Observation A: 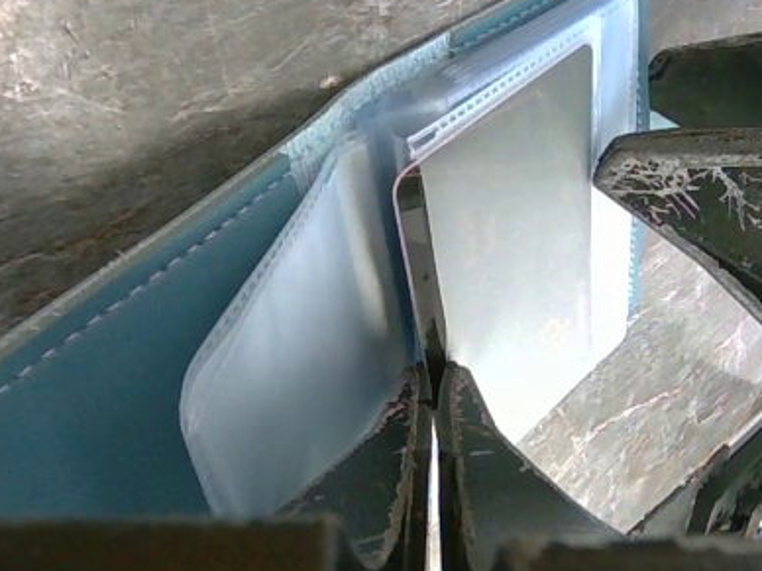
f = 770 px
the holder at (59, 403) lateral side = left
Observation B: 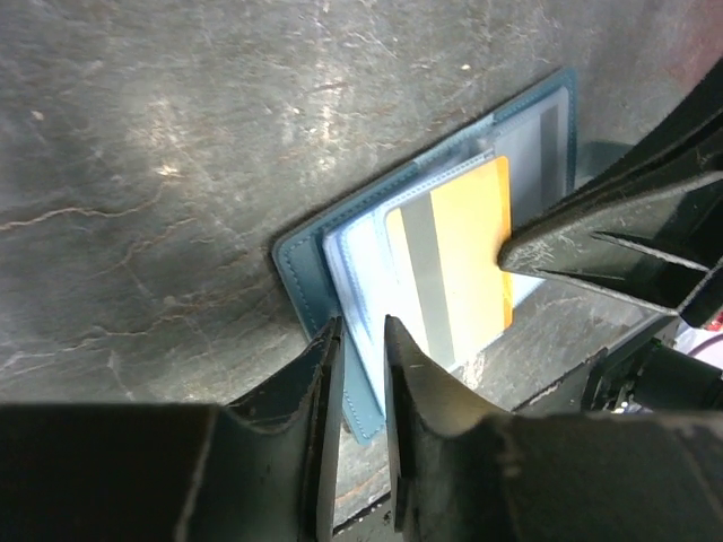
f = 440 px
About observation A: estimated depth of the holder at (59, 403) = 103 mm
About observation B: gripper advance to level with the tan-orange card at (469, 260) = 36 mm
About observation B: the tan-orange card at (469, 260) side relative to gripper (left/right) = right
